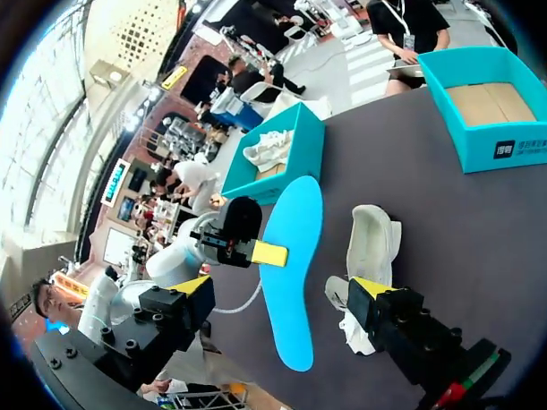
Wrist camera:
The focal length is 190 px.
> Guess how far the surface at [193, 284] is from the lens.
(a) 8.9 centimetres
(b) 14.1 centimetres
(a) 8.9 centimetres
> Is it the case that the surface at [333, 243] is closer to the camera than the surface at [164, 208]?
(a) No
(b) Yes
(b) Yes
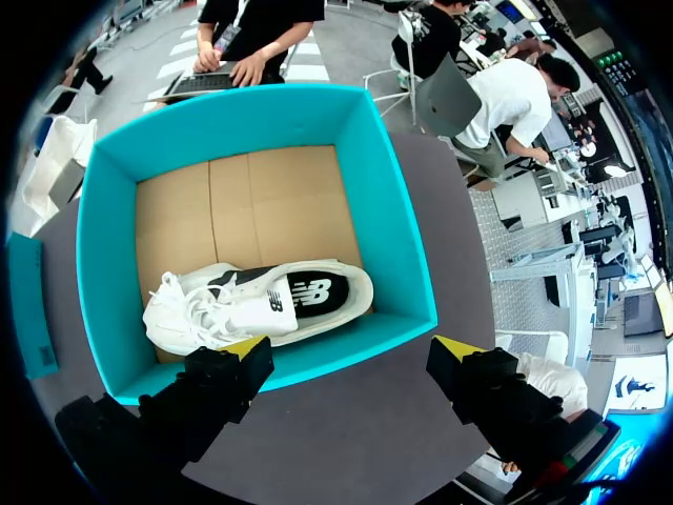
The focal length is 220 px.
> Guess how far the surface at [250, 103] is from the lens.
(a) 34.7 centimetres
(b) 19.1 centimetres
(b) 19.1 centimetres
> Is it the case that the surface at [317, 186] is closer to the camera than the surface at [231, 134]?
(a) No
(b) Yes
(a) No
